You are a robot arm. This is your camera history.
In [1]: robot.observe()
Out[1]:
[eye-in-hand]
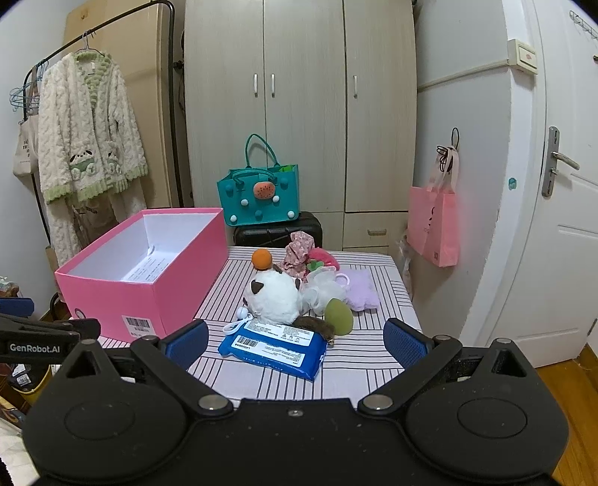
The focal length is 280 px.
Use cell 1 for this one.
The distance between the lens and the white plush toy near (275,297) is 37.2 cm.
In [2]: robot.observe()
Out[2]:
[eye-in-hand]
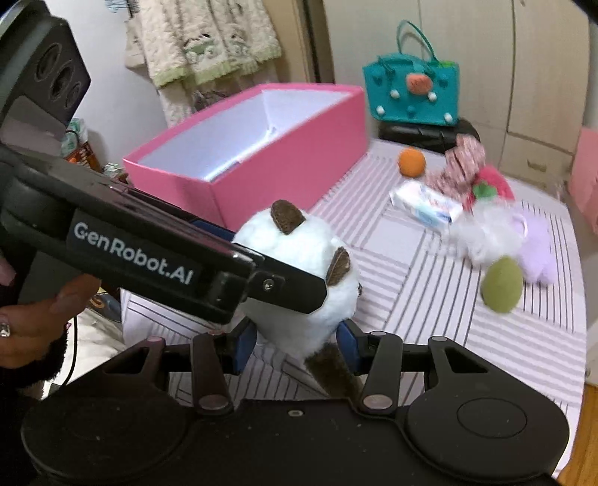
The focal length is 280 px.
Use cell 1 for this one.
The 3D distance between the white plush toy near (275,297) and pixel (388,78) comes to 117.0 cm.
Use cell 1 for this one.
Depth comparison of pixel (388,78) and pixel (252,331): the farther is pixel (388,78).
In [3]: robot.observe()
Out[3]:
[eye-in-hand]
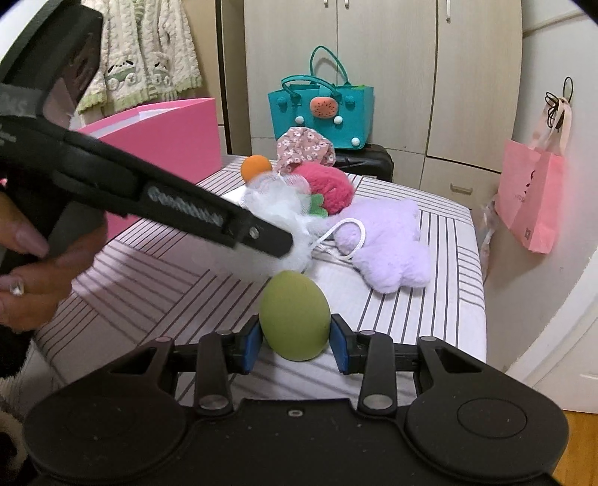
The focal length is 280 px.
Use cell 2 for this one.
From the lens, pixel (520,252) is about 19.7 cm away.
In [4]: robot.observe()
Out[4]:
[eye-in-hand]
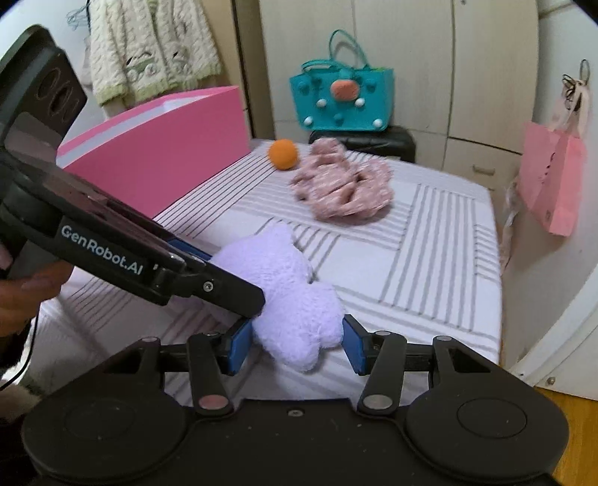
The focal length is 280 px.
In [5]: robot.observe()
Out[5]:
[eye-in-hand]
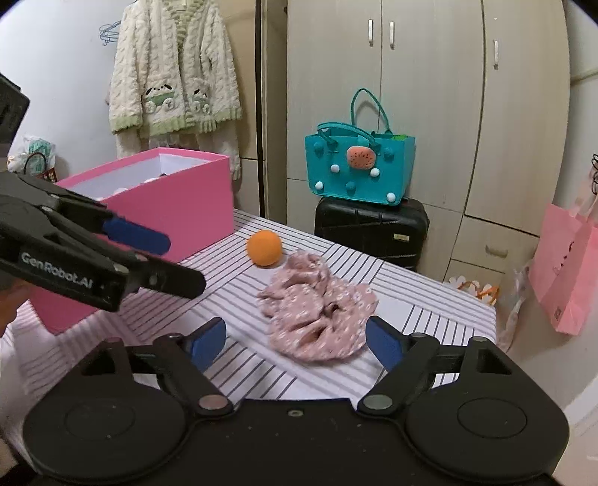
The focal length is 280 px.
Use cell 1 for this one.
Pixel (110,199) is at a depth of 113.8 cm.
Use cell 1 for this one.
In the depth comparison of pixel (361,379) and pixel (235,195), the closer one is pixel (361,379).
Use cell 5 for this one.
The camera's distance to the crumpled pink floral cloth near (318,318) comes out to 20.7 cm.
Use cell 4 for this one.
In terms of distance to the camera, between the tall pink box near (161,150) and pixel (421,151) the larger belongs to pixel (421,151).
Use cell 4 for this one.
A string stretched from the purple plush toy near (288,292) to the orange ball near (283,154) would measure 24.5 cm.
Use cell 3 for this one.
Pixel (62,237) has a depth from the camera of 9.1 cm.
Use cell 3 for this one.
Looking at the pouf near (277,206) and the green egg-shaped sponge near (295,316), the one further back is the pouf.
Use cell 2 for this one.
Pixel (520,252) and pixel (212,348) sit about 26.6 cm from each other.
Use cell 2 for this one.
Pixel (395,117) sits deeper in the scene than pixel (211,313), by 72.0 cm.
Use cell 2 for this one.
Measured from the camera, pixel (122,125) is 116.4 cm away.
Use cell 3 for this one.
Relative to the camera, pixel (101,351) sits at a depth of 15.4 cm.
